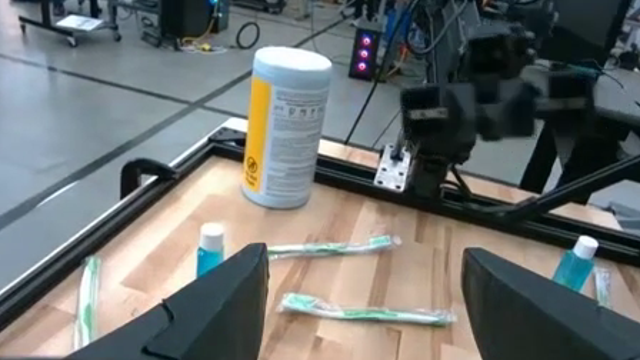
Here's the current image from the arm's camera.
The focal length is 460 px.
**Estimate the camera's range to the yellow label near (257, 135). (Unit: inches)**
approximately 25.3in

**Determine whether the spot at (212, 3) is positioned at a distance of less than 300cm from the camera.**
no

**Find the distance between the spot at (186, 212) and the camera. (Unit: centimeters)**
approximately 63.9cm

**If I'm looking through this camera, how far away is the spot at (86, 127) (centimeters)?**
approximately 270.5cm

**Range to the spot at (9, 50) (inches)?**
approximately 142.0in

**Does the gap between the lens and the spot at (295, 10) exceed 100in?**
yes

